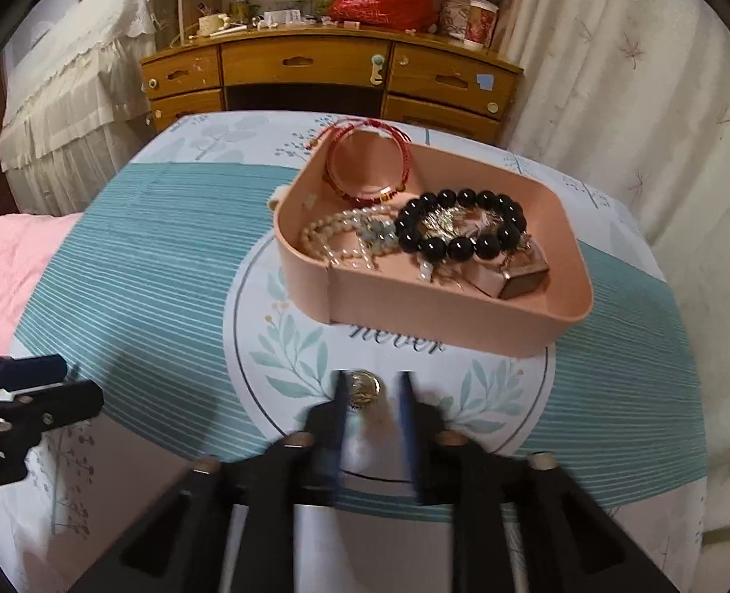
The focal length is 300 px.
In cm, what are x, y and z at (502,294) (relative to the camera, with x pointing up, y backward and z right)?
(0.2, -17.6, 8.7)

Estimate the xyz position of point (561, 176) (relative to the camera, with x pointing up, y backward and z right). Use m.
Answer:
(0.160, -0.308, 0.254)

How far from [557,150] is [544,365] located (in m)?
0.556

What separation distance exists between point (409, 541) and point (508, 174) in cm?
24.7

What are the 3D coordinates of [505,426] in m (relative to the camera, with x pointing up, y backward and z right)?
(-0.065, -0.130, 0.071)

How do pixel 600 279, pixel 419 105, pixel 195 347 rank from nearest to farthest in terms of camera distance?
pixel 195 347
pixel 600 279
pixel 419 105

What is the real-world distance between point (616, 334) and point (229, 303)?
0.271 m

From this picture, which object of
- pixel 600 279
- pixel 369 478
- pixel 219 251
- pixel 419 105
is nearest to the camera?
pixel 369 478

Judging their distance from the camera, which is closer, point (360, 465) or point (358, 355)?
point (360, 465)

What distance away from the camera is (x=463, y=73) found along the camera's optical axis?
2.078 ft

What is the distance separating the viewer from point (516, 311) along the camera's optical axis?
12.7 cm

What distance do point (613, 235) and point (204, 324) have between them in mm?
393

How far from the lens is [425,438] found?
0.081 m

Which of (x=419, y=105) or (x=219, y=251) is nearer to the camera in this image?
(x=219, y=251)

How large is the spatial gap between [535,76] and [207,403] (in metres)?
0.915

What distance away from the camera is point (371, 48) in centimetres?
61.6

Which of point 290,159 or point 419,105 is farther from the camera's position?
point 419,105

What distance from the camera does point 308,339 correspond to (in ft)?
0.488

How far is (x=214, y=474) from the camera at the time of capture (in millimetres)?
61

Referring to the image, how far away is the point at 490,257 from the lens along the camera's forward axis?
16.3cm

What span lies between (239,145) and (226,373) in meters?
0.234

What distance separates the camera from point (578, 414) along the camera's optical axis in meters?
0.134

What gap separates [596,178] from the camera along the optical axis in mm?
422
